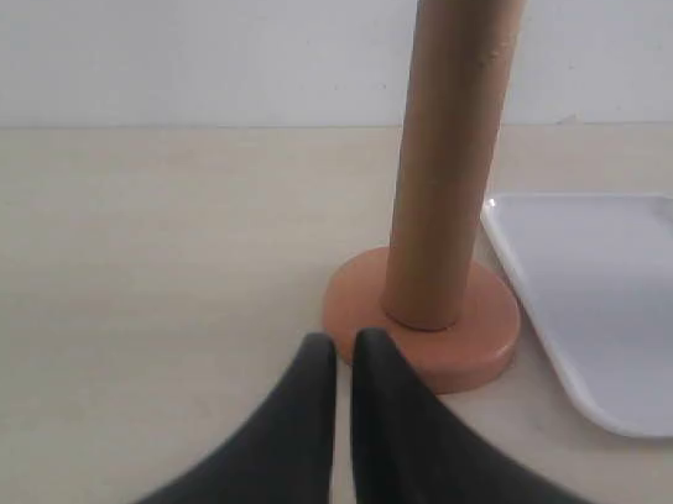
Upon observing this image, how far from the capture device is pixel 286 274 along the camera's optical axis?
44.9 centimetres

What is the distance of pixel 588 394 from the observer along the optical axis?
35.9 centimetres

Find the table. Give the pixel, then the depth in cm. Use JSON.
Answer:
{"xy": [137, 282], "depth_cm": 43.6}

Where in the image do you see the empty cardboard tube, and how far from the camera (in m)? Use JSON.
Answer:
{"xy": [445, 157], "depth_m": 0.300}

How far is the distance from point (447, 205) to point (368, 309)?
98 millimetres

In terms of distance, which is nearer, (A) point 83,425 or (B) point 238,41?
(A) point 83,425

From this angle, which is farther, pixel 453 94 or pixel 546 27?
pixel 546 27

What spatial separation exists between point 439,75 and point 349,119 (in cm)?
40.3

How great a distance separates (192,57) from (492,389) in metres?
0.45

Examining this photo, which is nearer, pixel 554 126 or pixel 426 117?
pixel 426 117

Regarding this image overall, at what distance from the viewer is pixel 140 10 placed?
1.914ft

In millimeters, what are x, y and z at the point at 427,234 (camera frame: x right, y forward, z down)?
(50, 331, -10)

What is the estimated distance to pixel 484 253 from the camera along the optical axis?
0.48 m

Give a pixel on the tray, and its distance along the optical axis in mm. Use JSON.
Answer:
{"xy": [619, 293], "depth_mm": 438}

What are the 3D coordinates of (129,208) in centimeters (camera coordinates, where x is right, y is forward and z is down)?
(-17.6, 52.0, -3.7)

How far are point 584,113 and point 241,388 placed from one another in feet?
1.77

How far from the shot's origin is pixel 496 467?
0.07 metres

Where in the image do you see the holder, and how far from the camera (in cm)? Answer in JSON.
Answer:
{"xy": [470, 344], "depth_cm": 36.3}

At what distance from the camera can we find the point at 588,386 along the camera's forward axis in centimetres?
36.5

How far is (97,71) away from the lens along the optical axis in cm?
61.4

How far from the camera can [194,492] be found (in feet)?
0.21
